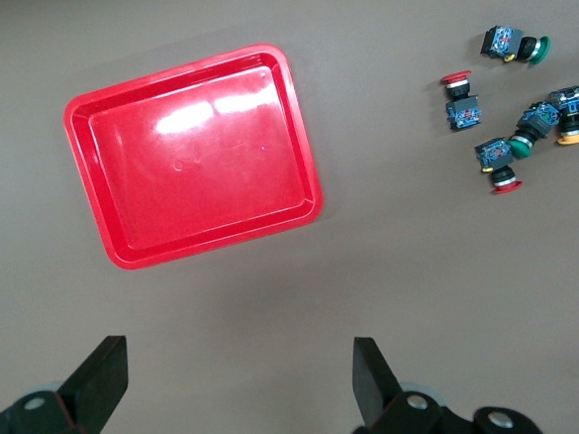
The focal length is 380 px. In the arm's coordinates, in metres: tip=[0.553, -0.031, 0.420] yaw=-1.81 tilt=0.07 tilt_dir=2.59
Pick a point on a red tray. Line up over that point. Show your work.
Red tray: at (194, 157)
Where the gripper would land: (264, 198)
Error right in the picture ≈ -0.104 m
Error up in the picture ≈ 0.064 m
Picture right, in the arm's axes = (cos(yaw), sin(yaw)) = (cos(-1.81), sin(-1.81)) = (-0.237, -0.972)
Picture up, in the arm's axes = (-sin(yaw), cos(yaw)) = (0.972, -0.237)
Move = error right × picture right + error up × picture up = -0.104 × (-0.237, -0.972) + 0.064 × (0.972, -0.237) = (0.087, 0.086) m
Goal = tip + move = (0.553, -0.031) + (0.087, 0.086) = (0.640, 0.055) m
Distance to move = √(0.087² + 0.086²) = 0.122 m
Already lined up (within 0.02 m)? 0.122 ≥ 0.02, so no
